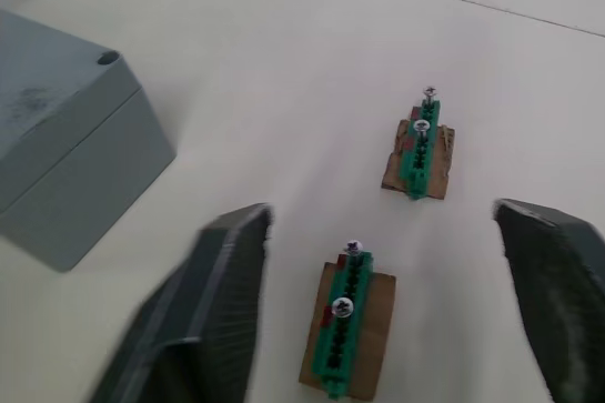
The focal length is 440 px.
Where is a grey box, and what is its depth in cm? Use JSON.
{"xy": [84, 144], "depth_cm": 14.7}
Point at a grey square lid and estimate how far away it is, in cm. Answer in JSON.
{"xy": [58, 93], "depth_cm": 13.8}
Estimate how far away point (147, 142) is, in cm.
17.3
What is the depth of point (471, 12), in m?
0.242
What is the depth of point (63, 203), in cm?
14.8
